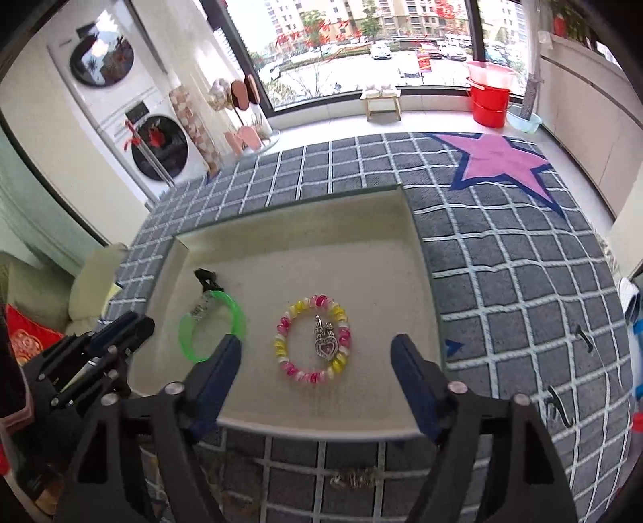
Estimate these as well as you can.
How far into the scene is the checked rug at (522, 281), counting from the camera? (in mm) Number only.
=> 160
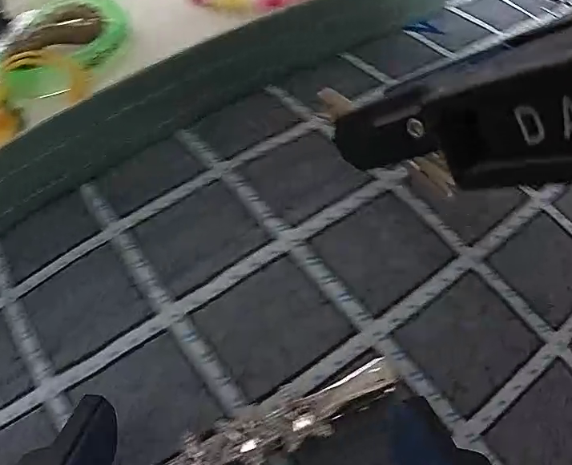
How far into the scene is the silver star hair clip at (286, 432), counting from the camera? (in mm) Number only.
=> 116
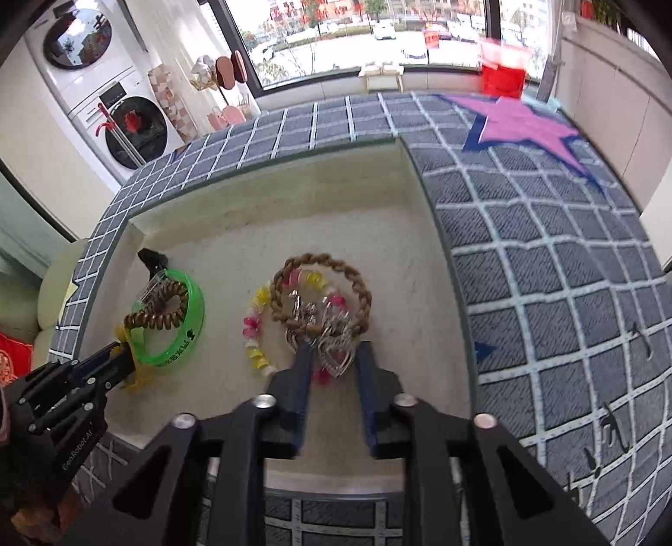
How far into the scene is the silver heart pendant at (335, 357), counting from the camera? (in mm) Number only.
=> 125
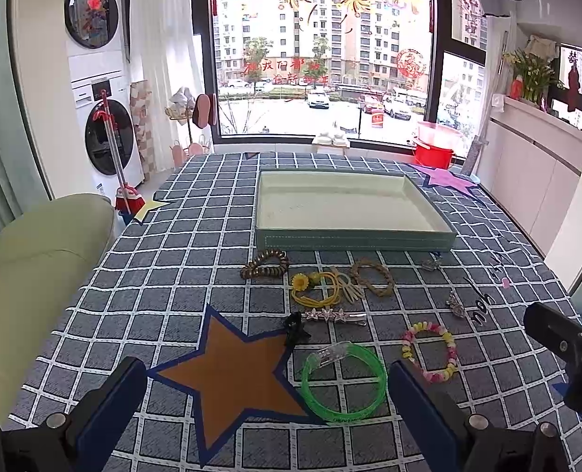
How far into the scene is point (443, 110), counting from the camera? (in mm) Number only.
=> 1974
